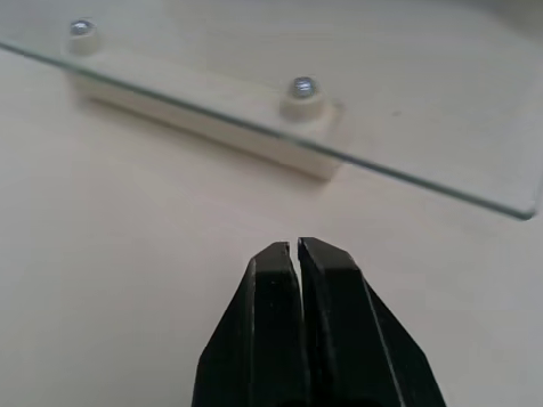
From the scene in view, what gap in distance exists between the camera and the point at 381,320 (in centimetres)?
6.9

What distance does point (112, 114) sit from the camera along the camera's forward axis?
195 millimetres

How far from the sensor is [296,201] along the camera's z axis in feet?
0.51

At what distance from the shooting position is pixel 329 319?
0.218ft

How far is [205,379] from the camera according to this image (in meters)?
0.06

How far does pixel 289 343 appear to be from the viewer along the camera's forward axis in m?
0.06

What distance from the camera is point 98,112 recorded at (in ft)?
0.65
